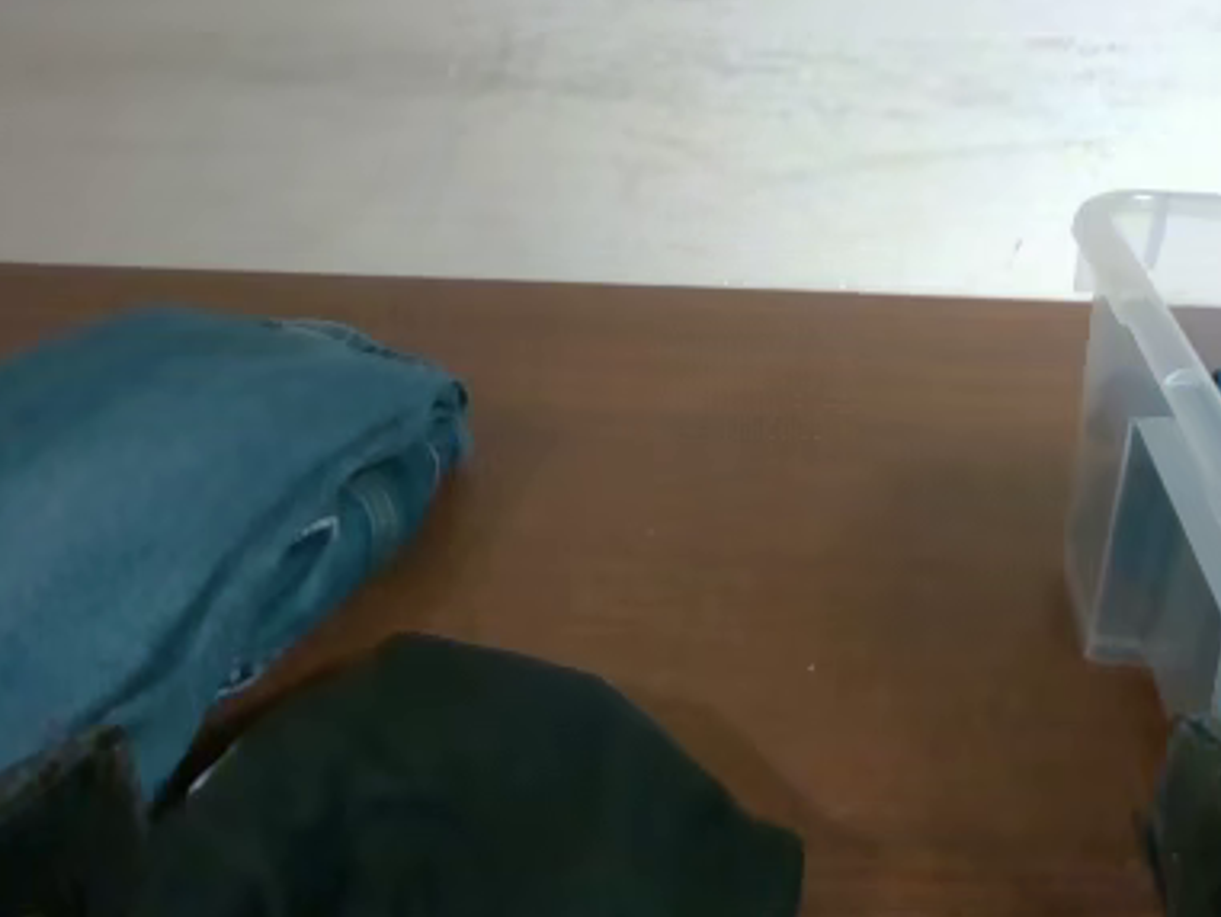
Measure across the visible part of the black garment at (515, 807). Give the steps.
True span ≈ 12.9 cm
Opposite edges: (181, 807), (738, 807)
Span in pixels = 738 − 181 = 557 px
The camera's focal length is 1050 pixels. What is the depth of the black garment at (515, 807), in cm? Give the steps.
Distance = focal length × true span ÷ span in pixels = 1050 × 12.9 ÷ 557 = 24.3 cm
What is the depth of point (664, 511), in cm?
42.8
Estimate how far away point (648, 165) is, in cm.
60.0
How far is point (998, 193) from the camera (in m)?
0.59
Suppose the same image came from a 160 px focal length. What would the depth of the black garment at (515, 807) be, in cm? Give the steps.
Distance = focal length × true span ÷ span in pixels = 160 × 12.9 ÷ 557 = 3.7 cm
